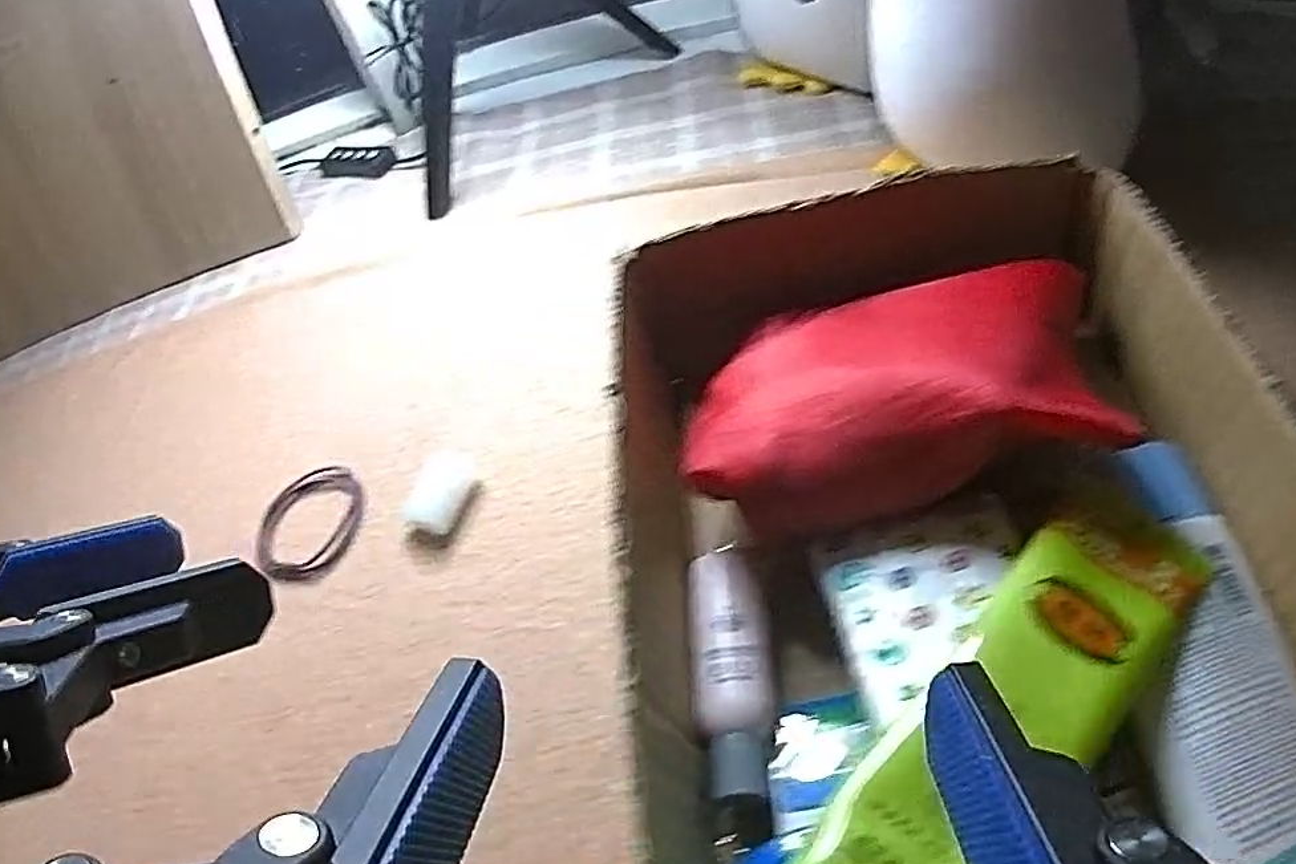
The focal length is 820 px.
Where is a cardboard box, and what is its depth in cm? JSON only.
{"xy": [703, 287], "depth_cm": 26.8}
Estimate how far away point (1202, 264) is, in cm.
28.6
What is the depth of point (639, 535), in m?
0.202
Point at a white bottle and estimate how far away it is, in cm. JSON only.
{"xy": [1240, 767], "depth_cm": 15.1}
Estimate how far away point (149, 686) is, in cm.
27.4
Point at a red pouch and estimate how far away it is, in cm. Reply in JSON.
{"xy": [850, 413], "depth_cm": 20.2}
